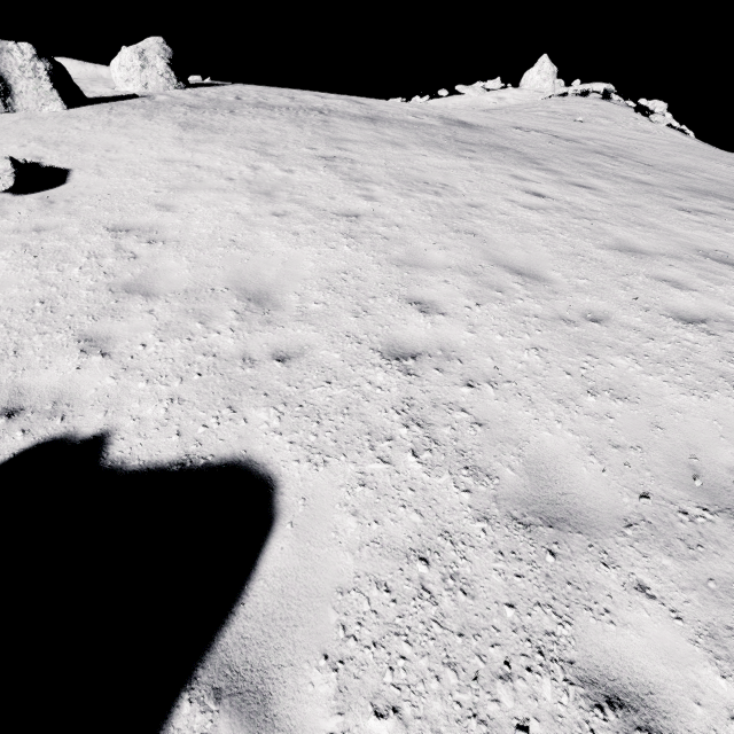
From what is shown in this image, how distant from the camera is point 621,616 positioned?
249 cm

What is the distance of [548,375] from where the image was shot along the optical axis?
13.6 ft

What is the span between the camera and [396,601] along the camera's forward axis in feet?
8.30

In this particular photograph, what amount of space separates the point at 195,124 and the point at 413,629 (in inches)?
618

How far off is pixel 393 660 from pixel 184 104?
19.7m

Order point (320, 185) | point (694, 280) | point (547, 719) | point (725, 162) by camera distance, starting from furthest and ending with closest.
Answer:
point (725, 162)
point (320, 185)
point (694, 280)
point (547, 719)

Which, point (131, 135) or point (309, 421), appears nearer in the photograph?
point (309, 421)

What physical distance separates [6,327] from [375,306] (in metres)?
4.67

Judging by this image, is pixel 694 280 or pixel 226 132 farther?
pixel 226 132

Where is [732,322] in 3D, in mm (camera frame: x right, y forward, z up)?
(5043, 5066, 610)

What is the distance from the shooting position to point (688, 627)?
2.45 metres

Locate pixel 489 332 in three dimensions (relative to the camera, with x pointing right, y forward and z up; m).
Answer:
(1.56, 4.70, 0.45)

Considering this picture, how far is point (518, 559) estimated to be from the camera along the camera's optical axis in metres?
2.74

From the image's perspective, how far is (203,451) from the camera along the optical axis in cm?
336

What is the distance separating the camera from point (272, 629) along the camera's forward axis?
7.91 ft

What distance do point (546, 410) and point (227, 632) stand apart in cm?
335

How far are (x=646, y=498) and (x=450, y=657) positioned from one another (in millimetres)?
2086

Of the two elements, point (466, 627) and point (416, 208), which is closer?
point (466, 627)

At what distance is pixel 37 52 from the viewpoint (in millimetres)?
13070

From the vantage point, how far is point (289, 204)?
25.1 feet

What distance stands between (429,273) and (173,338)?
3.74 m

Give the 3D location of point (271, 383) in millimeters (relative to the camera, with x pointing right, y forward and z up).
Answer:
(-1039, 3980, -180)

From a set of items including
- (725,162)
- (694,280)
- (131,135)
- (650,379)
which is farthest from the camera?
(725,162)
